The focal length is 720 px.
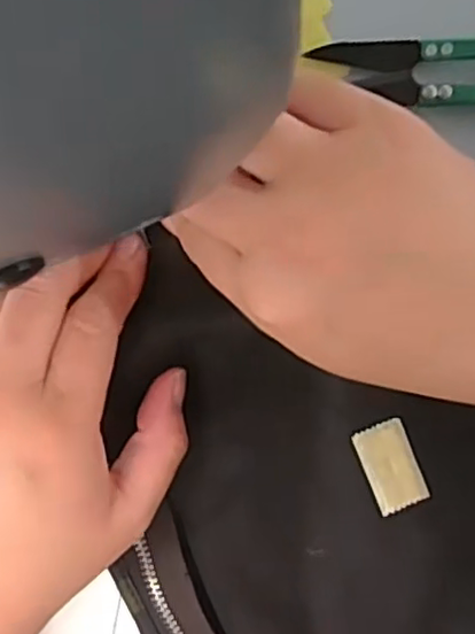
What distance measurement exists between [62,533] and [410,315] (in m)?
0.122

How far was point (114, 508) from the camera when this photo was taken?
0.227 meters

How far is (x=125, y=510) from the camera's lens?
0.751 feet

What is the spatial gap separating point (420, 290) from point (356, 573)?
111mm

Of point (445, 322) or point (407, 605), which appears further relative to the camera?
point (407, 605)

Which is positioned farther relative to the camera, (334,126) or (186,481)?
(186,481)

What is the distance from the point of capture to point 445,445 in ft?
0.829

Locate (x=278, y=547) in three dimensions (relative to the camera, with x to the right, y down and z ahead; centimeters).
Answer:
(1.5, 8.5, 25.5)

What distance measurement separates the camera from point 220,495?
0.256 m

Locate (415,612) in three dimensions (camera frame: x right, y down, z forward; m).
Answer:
(0.065, 0.108, 0.251)

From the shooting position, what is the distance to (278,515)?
25.7 centimetres

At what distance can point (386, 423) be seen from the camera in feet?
0.836

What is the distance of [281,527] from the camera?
256 millimetres

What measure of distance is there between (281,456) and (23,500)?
9.5 centimetres

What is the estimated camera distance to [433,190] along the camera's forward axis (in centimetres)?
20.4

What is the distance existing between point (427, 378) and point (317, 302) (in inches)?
1.61

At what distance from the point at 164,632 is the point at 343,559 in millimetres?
73

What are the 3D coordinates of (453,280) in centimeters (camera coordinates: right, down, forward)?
(5.9, -0.9, 20.3)

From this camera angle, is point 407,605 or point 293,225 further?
point 407,605

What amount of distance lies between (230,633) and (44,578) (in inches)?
2.94

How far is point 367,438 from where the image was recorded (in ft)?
0.836
